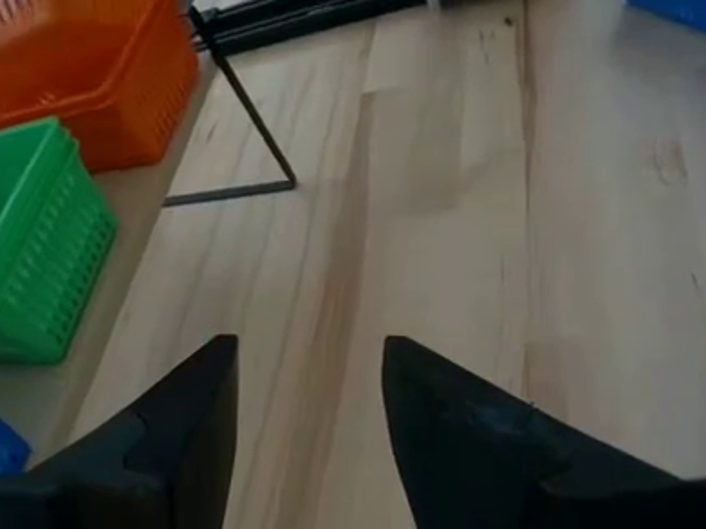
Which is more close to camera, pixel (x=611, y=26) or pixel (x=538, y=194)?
Looking at pixel (x=611, y=26) and pixel (x=538, y=194), the camera sits closer to pixel (x=538, y=194).
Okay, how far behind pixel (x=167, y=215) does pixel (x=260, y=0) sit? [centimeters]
The extra depth of pixel (x=260, y=0) over pixel (x=167, y=215) is 14.1 centimetres.
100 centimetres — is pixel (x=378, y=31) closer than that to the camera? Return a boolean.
true
